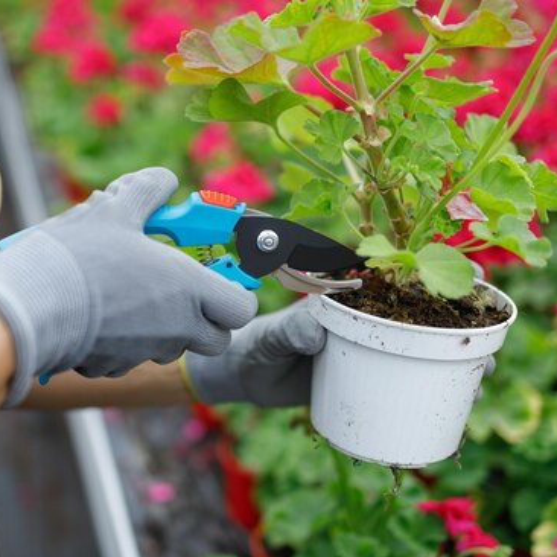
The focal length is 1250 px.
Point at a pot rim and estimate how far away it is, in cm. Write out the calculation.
Position in the image: (432, 327)
Edges: (318, 299), (516, 318)
Span in the image = √((516 − 318)² + (318 − 299)²) = 199 px
Physical span ≈ 12.2 cm
Distance = focal length × physical span / span in the image = 1250 × 12.2 / 199 = 76.6 cm
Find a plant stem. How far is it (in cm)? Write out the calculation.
Position in the image: (376, 151)
Edges: (349, 50), (404, 247)
Span in the image = √((404 − 349)² + (247 − 50)²) = 205 px
Physical span ≈ 12.9 cm
Distance = focal length × physical span / span in the image = 1250 × 12.9 / 205 = 78.7 cm
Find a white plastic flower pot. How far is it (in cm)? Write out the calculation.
Position in the image: (397, 382)
Edges: (312, 401), (502, 344)
Span in the image = √((502 − 312)² + (401 − 344)²) = 198 px
Physical span ≈ 12.2 cm
Distance = focal length × physical span / span in the image = 1250 × 12.2 / 198 = 77.0 cm
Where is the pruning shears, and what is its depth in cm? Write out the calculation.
Position in the image: (256, 244)
Edges: (154, 212), (359, 279)
Span in the image = √((359 − 154)² + (279 − 212)²) = 216 px
Physical span ≈ 13.2 cm
Distance = focal length × physical span / span in the image = 1250 × 13.2 / 216 = 76.4 cm
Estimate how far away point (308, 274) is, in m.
0.789
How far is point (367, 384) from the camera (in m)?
0.771
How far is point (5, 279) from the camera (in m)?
0.651
